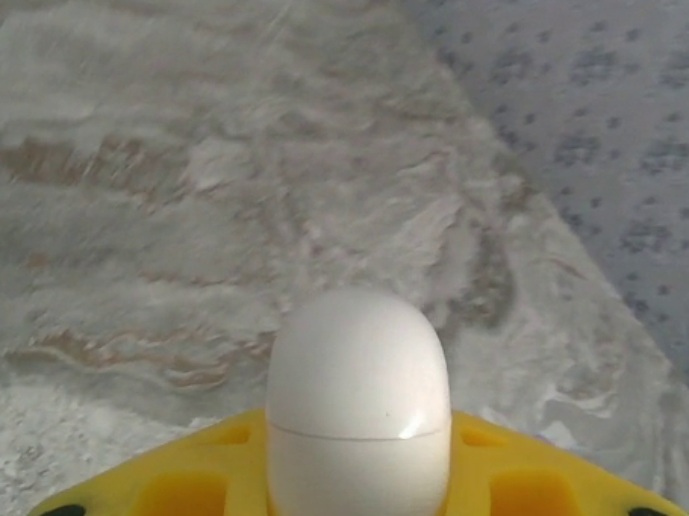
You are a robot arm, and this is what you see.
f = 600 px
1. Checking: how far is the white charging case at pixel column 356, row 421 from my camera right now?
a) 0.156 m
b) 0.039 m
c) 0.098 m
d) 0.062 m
d) 0.062 m
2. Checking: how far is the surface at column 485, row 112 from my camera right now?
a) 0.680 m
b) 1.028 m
a) 0.680 m
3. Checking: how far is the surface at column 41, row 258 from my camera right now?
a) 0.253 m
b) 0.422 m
a) 0.253 m
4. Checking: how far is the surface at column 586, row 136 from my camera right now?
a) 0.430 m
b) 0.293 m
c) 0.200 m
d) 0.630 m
d) 0.630 m
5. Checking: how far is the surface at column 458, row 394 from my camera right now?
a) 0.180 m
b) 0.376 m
b) 0.376 m
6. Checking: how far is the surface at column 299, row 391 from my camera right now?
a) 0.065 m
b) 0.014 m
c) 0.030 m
a) 0.065 m
